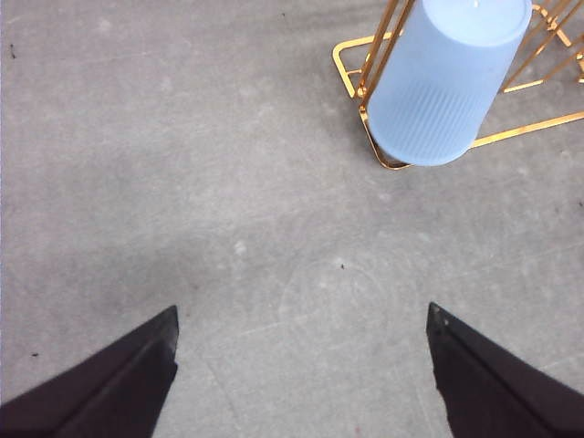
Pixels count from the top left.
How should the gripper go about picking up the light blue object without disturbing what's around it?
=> Grip it gently by its sides and lift it slowly clear of the surrounding wires.
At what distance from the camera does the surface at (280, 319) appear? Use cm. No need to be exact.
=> Approx. 30 cm.
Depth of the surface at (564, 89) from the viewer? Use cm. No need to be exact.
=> Approx. 40 cm.
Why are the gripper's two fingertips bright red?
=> They aren't red; they're black.
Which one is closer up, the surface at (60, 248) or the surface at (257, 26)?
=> The surface at (60, 248).
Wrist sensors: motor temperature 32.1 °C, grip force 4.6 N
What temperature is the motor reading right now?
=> 32.1 °C
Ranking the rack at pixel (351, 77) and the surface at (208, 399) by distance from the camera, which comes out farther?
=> The rack at pixel (351, 77).
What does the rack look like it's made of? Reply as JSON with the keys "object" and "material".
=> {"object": "rack", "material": "metal wire"}
